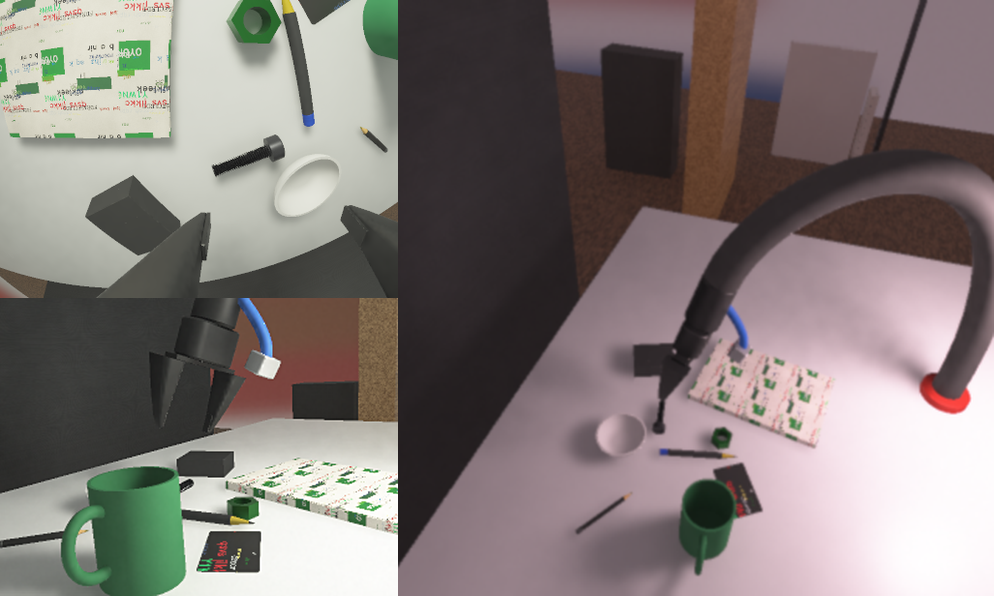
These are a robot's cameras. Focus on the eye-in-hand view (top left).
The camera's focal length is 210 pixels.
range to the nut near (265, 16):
12.0 cm
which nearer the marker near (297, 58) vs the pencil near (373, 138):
The marker
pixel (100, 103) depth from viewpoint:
14.0 cm
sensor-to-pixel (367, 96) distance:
17.0 cm
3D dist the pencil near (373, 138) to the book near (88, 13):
31.9 cm
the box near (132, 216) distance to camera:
17.8 cm
